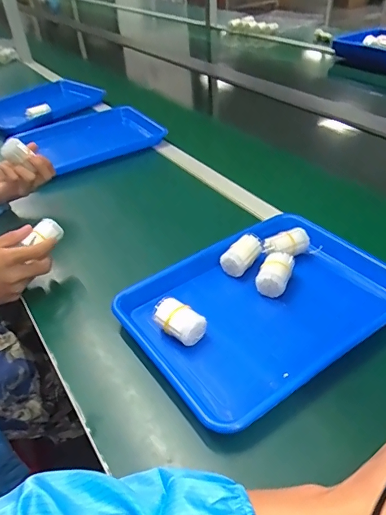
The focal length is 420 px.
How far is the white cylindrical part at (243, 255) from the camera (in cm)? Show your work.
Endpoints: (258, 238), (224, 272)
Physical size ≈ 6.9 cm
Size in the image = √((258 − 224)² + (272 − 238)²) = 48 px
Distance = focal length × physical size / size in the image = 420 × 6.9 / 48 = 60.4 cm
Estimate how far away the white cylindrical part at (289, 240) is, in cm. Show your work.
Endpoints: (263, 251), (309, 237)
Physical size ≈ 6.9 cm
Size in the image = √((309 − 263)² + (251 − 237)²) = 48 px
Distance = focal length × physical size / size in the image = 420 × 6.9 / 48 = 60.4 cm
